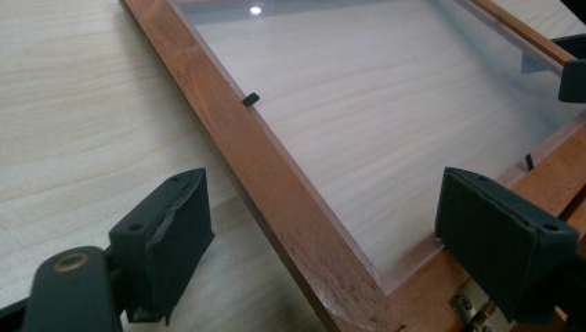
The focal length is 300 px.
- Taking the surface at (8, 115) as the closer one, how much farther is the pane at pixel (373, 89) in mm?
- Compared with the surface at (8, 115), the pane at pixel (373, 89) is farther from the lens by 75 mm.
- I need the actual distance from the surface at (437, 190) to the surface at (360, 145), not the on-screen one. Measure in mm.
- A string stretched from the surface at (437, 190) to the surface at (360, 145) would measure 51 mm.
- Tell me the distance from the viewpoint to the surface at (98, 215). Measure in mm.
- From the lens, the surface at (98, 215) is about 108 mm away.
